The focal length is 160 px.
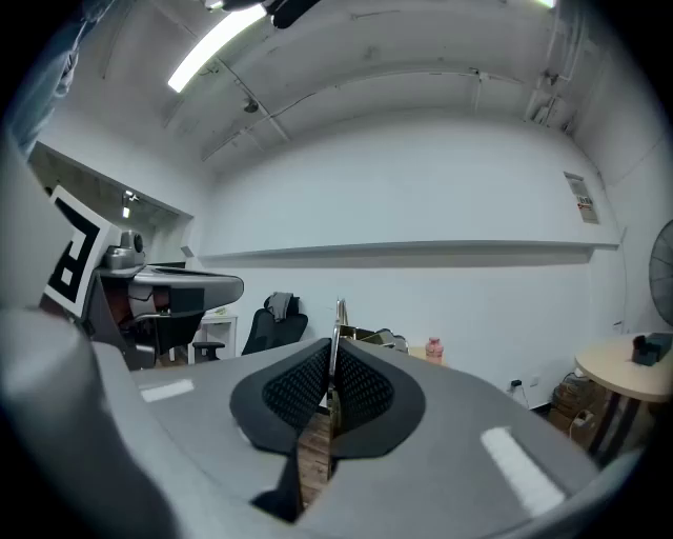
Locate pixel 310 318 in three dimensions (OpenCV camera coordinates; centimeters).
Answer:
(-23.2, 46.4, 136.0)

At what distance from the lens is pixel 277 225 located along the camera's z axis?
152.5cm

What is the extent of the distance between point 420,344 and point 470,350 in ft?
1.30

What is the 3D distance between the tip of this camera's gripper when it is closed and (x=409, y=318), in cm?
117.9

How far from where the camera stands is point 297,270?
4.975 feet

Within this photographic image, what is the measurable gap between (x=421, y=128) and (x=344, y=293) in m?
1.81

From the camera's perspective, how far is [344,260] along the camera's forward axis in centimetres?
136.8

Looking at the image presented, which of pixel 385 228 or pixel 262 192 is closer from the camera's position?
pixel 385 228

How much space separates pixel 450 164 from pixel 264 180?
2067mm

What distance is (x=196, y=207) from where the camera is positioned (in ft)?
7.00

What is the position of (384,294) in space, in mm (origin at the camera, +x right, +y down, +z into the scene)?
(369, 219, 1196)

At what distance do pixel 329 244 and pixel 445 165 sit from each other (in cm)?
121.0

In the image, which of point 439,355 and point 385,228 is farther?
point 385,228

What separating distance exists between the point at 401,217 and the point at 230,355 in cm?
234.1

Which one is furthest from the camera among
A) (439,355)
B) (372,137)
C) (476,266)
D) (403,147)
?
(372,137)

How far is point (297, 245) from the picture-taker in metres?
1.37

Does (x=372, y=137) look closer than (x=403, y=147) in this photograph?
No

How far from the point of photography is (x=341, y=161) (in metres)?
1.43

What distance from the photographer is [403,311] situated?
1.12 m

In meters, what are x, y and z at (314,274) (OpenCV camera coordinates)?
(-0.201, 0.074, 1.437)

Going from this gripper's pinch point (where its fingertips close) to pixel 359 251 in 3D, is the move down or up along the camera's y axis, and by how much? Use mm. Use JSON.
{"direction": "up", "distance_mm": 182}

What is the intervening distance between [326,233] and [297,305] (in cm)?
66.6

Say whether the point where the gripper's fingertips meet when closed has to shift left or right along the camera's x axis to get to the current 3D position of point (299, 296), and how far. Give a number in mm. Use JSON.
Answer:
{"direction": "left", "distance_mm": 346}

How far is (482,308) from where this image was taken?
0.92 metres

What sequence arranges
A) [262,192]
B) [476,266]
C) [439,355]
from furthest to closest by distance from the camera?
1. [262,192]
2. [476,266]
3. [439,355]

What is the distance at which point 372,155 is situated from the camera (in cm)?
132.1

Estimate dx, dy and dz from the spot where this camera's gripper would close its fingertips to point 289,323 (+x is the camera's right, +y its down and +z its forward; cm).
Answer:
(-38.1, 42.1, 112.9)
